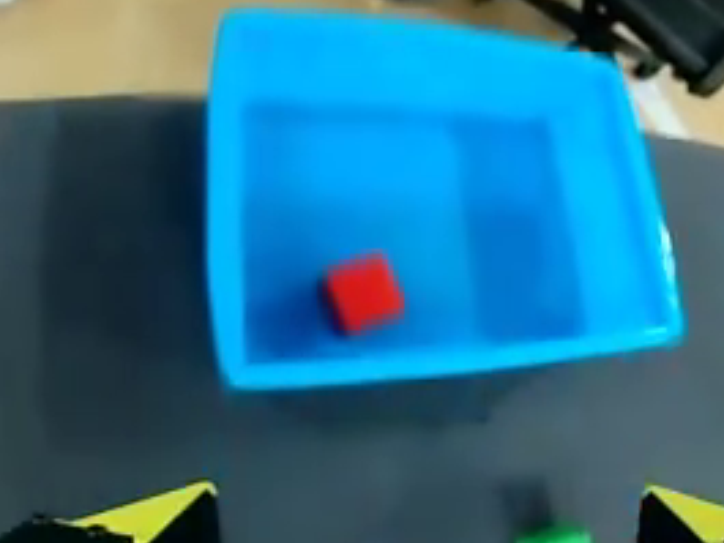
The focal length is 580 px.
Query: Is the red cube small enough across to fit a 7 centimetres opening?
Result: yes
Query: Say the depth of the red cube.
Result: Estimated at 26.5 centimetres.
